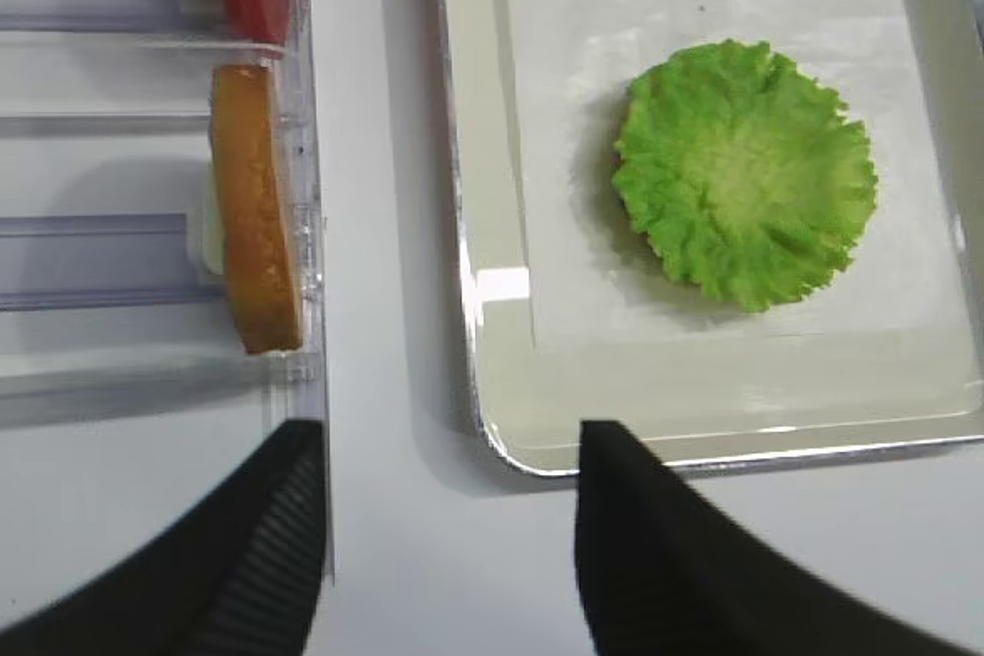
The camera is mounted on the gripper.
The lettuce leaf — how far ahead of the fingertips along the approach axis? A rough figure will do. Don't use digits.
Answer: Two hundred thirty-five millimetres
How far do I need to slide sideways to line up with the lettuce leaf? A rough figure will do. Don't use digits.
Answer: Right: one hundred twenty-six millimetres
